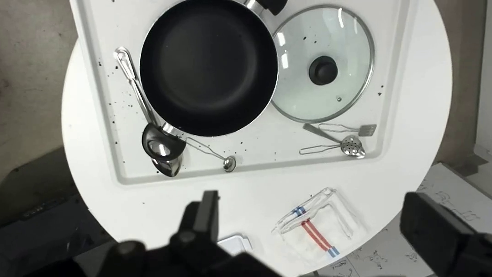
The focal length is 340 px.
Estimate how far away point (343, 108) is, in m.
0.767
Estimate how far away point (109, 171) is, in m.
0.735
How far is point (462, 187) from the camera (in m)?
1.617
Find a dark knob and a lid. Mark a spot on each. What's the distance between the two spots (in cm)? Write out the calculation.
Dark knob: pixel (323, 71), depth ≈ 69.4 cm
Lid: pixel (323, 40), depth ≈ 69.2 cm
Offset in the image plane ≈ 6.4 cm
Depth offset = 69.4 - 69.2 = 0.2 cm
Straight-line distance = √(offset in the image plane² + depth offset²) = √(6.4² + 0.2²) = 6.4 cm
